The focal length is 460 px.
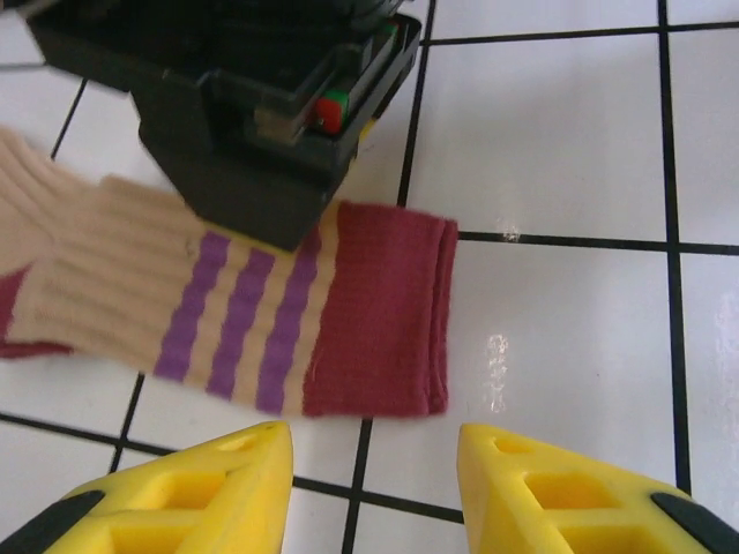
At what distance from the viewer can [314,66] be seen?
9.4 cm

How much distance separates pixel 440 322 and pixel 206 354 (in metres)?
0.097

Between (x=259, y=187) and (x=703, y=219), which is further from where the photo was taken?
(x=703, y=219)

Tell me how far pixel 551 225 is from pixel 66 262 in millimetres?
219

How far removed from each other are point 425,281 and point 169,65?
113 millimetres

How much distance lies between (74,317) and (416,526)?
0.171 m

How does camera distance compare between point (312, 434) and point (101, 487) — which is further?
point (312, 434)

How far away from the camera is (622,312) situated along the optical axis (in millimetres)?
157

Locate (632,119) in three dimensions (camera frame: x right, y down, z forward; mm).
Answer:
(105, -64, 180)

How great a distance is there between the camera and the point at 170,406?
18.5cm

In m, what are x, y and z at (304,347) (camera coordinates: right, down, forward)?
(-0.025, 0.027, 0.179)

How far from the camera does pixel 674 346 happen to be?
0.491 ft

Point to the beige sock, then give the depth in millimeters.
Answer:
(289,323), 183 millimeters

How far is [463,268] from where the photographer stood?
17.6cm

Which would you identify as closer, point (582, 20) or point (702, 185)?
point (702, 185)

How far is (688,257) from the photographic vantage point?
0.158 m

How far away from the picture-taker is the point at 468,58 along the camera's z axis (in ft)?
0.683

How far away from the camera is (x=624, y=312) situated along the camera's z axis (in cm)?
15.7
